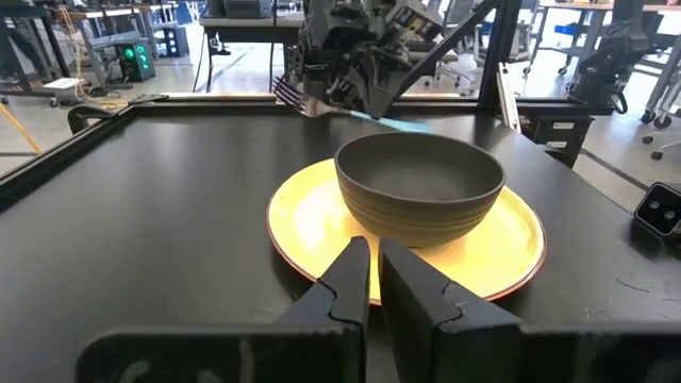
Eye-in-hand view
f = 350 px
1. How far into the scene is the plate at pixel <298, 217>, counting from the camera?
About 36.0 cm.
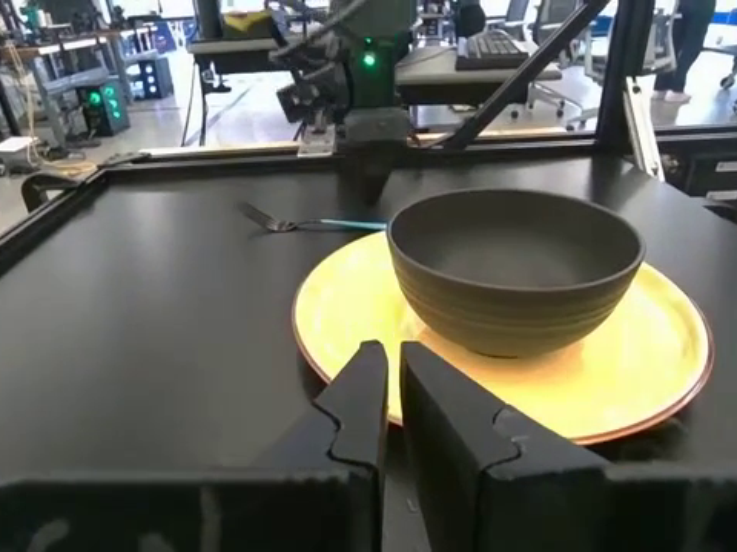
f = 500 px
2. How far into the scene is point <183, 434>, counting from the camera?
About 28.4 cm.
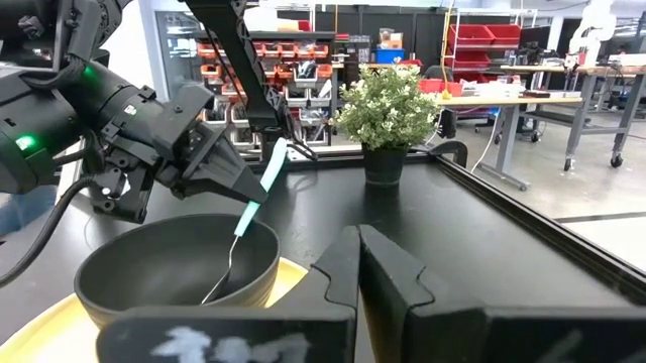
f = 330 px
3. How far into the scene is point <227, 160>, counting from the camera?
About 30.9 cm.
